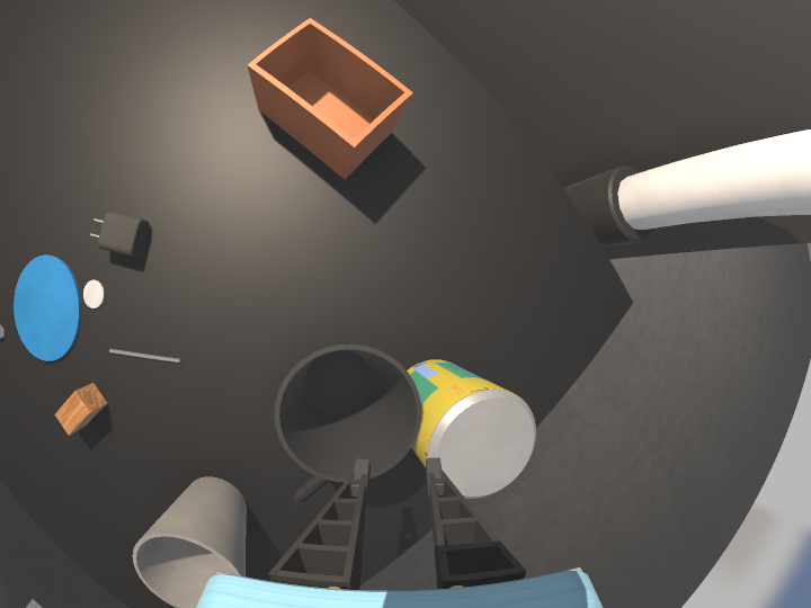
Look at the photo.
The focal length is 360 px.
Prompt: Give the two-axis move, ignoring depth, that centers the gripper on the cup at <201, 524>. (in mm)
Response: left by 133 mm; down by 76 mm

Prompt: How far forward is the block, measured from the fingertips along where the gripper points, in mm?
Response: approx. 42 mm

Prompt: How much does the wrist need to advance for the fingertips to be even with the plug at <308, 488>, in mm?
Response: approx. 92 mm

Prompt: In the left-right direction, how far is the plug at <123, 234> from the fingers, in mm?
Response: left by 215 mm

